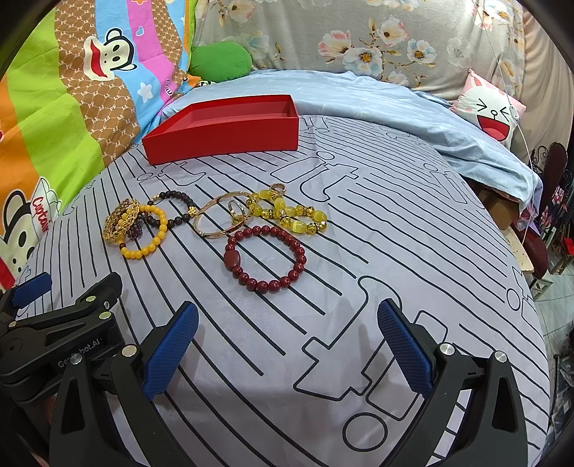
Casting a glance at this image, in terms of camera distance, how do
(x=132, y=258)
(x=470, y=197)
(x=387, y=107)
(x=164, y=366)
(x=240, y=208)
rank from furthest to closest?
(x=387, y=107) > (x=470, y=197) > (x=240, y=208) > (x=132, y=258) > (x=164, y=366)

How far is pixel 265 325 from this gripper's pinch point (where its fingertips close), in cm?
2.2

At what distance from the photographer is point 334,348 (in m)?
0.12

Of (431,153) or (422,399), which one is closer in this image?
(422,399)

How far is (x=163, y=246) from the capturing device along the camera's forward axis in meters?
0.18

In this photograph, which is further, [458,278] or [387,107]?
[387,107]

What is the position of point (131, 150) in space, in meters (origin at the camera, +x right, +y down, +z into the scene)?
(-0.336, -0.195, 0.360)

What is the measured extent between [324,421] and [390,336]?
59 mm

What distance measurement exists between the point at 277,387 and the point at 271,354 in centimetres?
2.0

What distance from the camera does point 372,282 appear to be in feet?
0.50

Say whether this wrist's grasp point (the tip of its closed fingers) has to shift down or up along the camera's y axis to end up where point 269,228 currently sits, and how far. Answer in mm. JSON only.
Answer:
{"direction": "up", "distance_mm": 48}

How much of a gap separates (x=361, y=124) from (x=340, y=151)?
0.18 m

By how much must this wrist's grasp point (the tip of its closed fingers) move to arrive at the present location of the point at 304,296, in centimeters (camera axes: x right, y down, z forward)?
(1.0, 0.0, 1.7)

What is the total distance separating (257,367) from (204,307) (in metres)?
0.06

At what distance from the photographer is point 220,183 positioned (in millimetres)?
243

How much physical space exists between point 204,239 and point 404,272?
16.9 centimetres

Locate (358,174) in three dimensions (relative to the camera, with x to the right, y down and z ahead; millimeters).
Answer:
(88, -83, 257)

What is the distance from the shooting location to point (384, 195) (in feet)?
0.74

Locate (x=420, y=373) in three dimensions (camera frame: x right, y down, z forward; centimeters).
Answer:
(4.9, 4.8, 6.0)

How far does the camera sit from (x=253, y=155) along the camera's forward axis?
0.29 meters

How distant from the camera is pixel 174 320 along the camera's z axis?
88 mm

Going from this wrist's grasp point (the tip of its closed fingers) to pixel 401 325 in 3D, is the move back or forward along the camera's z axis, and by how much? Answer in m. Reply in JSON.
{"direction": "back", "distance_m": 0.045}

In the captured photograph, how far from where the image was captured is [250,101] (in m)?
0.43

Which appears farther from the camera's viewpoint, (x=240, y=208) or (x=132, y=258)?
(x=240, y=208)

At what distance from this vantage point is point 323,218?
19.3cm

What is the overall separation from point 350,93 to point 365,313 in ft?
2.24

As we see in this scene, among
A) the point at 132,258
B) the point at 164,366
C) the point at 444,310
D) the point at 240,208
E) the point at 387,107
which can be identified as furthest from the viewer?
the point at 387,107
